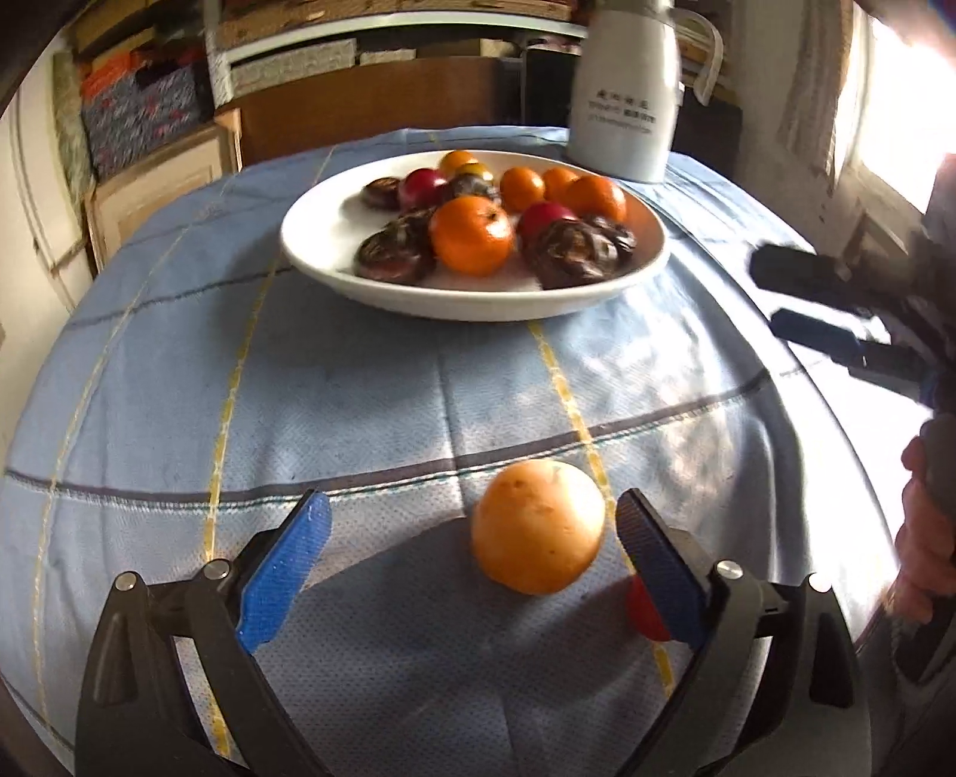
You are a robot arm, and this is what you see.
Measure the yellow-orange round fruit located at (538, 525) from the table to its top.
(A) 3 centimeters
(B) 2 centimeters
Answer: (A)
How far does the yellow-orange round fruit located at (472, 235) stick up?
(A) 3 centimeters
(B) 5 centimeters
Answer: (B)
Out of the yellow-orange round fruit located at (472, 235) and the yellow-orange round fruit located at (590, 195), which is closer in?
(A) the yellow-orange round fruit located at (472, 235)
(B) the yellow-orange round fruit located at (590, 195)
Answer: (A)
